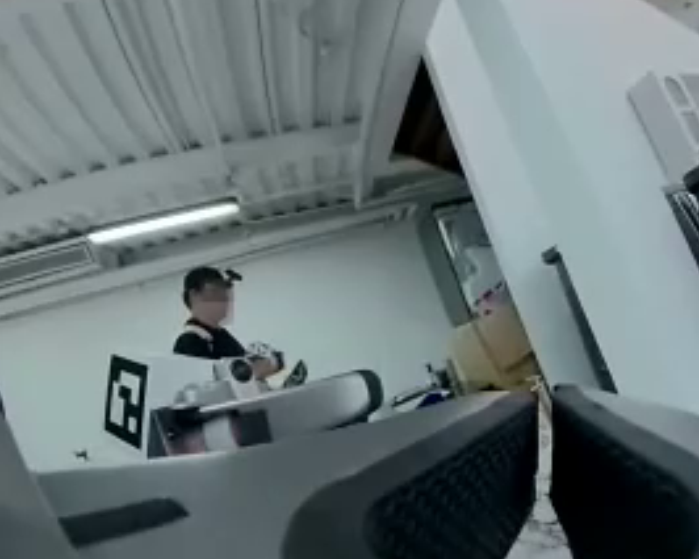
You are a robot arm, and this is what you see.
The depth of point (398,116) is 272 cm.
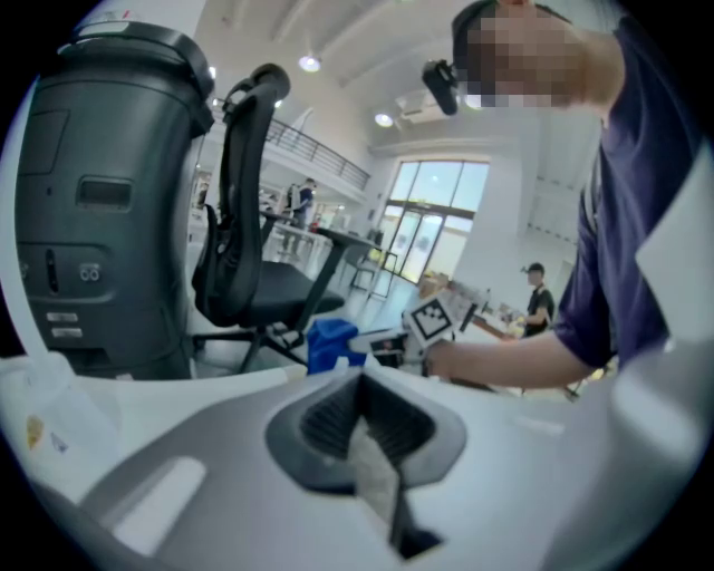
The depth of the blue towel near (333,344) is 30 cm.
